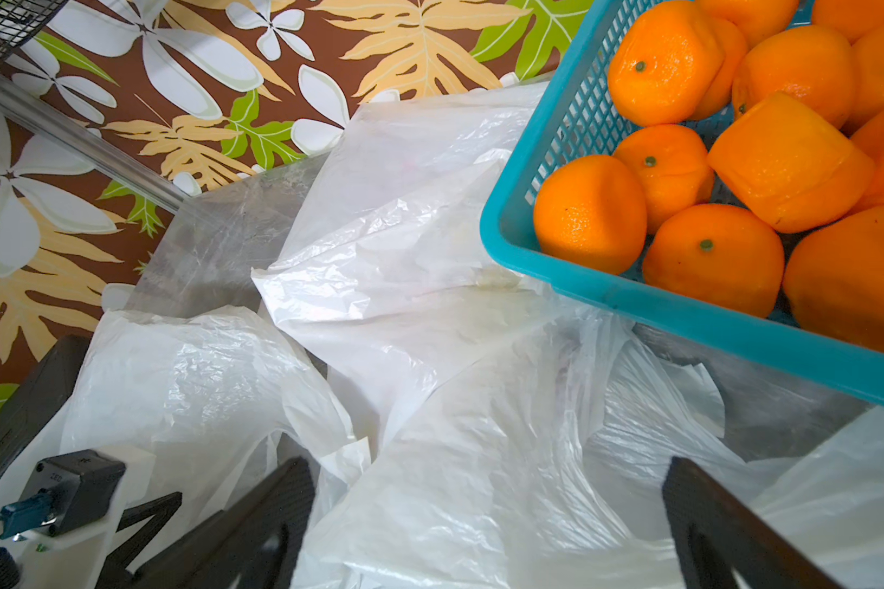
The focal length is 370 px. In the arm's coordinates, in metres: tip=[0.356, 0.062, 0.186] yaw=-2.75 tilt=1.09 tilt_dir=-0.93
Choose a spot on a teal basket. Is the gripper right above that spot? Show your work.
Teal basket: pixel (576, 125)
Where the gripper would land: (584, 501)
Gap right in the image ≈ 0.032 m (measured in the arm's xy plane; from this camera angle, the point appears left of the landing spot)
Gap up in the image ≈ 0.221 m
Image right, in the arm's axes = (cos(yaw), sin(yaw)) = (cos(-2.75), sin(-2.75)) = (-0.924, -0.382)
Image up, in the arm's axes = (-sin(yaw), cos(yaw)) = (0.382, -0.924)
Move = gap right · image right + gap up · image up = 0.032 · (-0.924, -0.382) + 0.221 · (0.382, -0.924) = (0.055, -0.216) m
New position = tip + move = (0.356, 0.062) + (0.055, -0.216) = (0.411, -0.154) m
Distance to move = √(0.055² + (-0.216)²) = 0.223 m
Lined up (within 0.02 m)? 0.223 ≥ 0.02, so no
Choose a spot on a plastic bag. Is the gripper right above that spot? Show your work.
Plastic bag: pixel (197, 389)
Where the gripper would land: (584, 501)
Gap right in the image ≈ -0.301 m
Gap up in the image ≈ 0.075 m
Image right, in the arm's axes = (cos(yaw), sin(yaw)) = (cos(-2.75), sin(-2.75)) = (-0.924, -0.382)
Image up, in the arm's axes = (-sin(yaw), cos(yaw)) = (0.382, -0.924)
Move = gap right · image right + gap up · image up = -0.301 · (-0.924, -0.382) + 0.075 · (0.382, -0.924) = (0.307, 0.046) m
New position = tip + move = (0.356, 0.062) + (0.307, 0.046) = (0.663, 0.108) m
Distance to move = √(0.307² + 0.046²) = 0.310 m
Lined up (within 0.02 m)? 0.310 ≥ 0.02, so no
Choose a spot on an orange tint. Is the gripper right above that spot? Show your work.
Orange tint: pixel (793, 168)
Where the gripper would land: (584, 501)
Gap right in the image ≈ 0.132 m
Gap up in the image ≈ 0.136 m
Image right, in the arm's axes = (cos(yaw), sin(yaw)) = (cos(-2.75), sin(-2.75)) = (-0.924, -0.382)
Image up, in the arm's axes = (-sin(yaw), cos(yaw)) = (0.382, -0.924)
Move = gap right · image right + gap up · image up = 0.132 · (-0.924, -0.382) + 0.136 · (0.382, -0.924) = (-0.070, -0.176) m
New position = tip + move = (0.356, 0.062) + (-0.070, -0.176) = (0.286, -0.114) m
Distance to move = √((-0.070)² + (-0.176)²) = 0.189 m
Lined up (within 0.02 m)? 0.189 ≥ 0.02, so no
